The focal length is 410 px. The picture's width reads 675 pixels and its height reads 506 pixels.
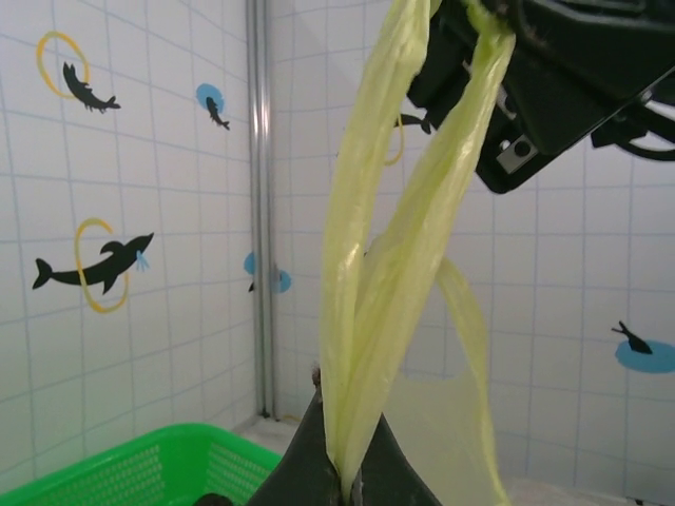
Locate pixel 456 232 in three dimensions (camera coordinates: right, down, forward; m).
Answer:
(0.206, -0.039, 0.709)

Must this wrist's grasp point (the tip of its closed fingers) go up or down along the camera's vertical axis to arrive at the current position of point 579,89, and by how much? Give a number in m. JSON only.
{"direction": "up", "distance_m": 0.084}

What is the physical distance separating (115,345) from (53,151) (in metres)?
0.267

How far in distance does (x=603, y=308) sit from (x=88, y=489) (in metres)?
0.743

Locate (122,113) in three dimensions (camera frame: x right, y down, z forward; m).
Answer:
(-0.301, -0.200, 0.578)

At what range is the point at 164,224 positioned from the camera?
647mm

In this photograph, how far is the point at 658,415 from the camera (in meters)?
0.605

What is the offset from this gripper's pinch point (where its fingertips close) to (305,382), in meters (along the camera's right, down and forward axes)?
(-0.066, 0.231, 0.763)

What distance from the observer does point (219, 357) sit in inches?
30.24

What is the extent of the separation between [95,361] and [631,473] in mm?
799

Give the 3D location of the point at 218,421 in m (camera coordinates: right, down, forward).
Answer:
(-0.219, 0.310, 0.768)

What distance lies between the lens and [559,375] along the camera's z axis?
65.6 cm

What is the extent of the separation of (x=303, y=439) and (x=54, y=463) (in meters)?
0.597

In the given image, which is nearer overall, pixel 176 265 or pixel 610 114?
pixel 610 114

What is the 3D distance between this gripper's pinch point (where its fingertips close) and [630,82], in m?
0.120

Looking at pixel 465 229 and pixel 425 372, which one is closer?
pixel 465 229

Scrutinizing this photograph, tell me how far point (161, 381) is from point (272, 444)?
0.222m

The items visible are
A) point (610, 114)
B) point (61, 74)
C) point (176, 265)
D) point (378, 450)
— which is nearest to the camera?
point (378, 450)

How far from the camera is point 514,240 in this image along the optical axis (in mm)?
671

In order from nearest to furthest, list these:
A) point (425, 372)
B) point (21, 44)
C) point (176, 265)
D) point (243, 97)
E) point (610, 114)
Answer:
point (610, 114)
point (21, 44)
point (176, 265)
point (425, 372)
point (243, 97)

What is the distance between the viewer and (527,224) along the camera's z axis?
0.660 m

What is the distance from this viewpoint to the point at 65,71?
1.664 ft

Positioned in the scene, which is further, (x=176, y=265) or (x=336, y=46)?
(x=336, y=46)

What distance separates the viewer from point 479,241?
69.4 centimetres

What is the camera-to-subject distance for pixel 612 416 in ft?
2.063

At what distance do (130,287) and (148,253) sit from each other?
0.058 m

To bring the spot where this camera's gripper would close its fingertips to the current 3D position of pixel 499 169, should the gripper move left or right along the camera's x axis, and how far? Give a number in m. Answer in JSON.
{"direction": "right", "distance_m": 0.066}
